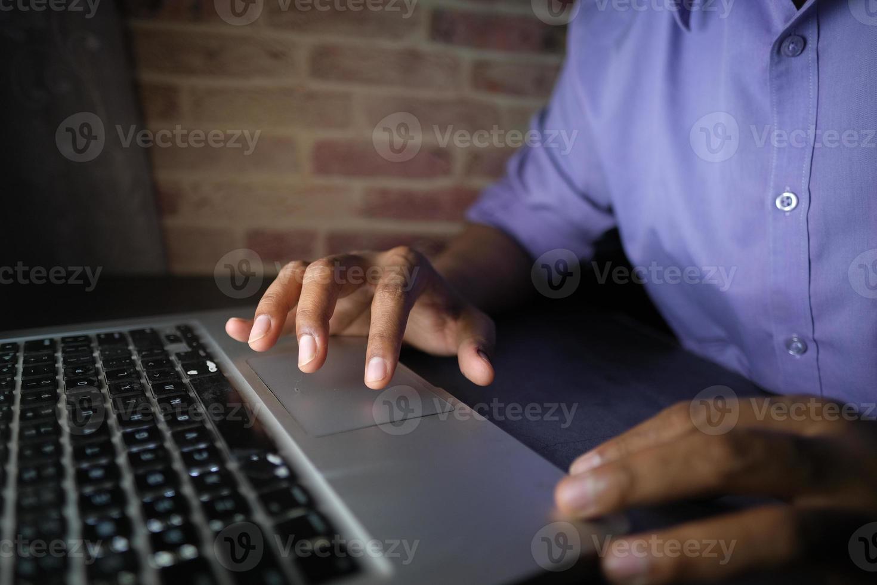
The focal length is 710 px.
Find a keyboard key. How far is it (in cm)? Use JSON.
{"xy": [266, 471], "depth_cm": 24.4}
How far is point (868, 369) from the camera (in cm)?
36.4
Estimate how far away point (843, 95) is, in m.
0.352
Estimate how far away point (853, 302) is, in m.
0.362
